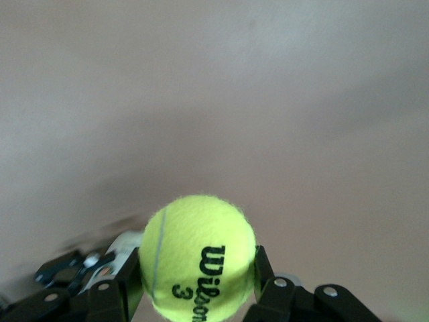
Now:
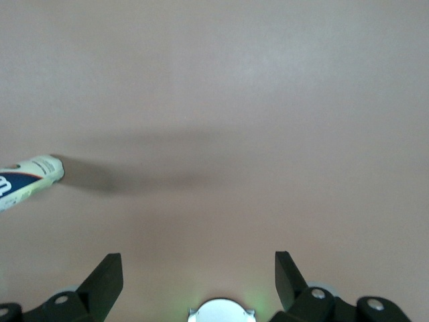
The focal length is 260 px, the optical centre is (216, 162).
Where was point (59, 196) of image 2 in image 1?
hidden
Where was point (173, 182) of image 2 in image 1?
[294, 215]
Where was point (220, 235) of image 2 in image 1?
[363, 257]
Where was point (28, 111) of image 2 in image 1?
[84, 187]
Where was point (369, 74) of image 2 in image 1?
out of view
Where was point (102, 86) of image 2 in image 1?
[174, 125]
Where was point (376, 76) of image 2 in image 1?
out of view
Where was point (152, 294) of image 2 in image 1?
out of view
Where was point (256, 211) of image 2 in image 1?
[404, 216]
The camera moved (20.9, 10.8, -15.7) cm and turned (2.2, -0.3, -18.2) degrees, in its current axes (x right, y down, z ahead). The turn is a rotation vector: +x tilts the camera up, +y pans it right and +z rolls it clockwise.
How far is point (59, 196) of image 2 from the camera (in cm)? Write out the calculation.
Same point in image 1: hidden, so can't triangulate
Depth by eye ≈ 65.3 cm
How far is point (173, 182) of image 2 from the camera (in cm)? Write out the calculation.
Same point in image 1: (294, 215)
Lens distortion: small
Corrected for the turn = (294, 215) rotated by (-2.2, 0.3, 18.2) degrees = (274, 248)
Shift in x = 274 − 173 = 101 px
Pixels from centre = 274 − 216 = 58 px
Depth = (focal length × move right − pixels from centre × move ahead) / shift = (260 × 20.9 − 58 × (-15.7)) / 101 = (5434 − (-910.6)) / 101 = 6344.6 / 101 = 62.8 cm
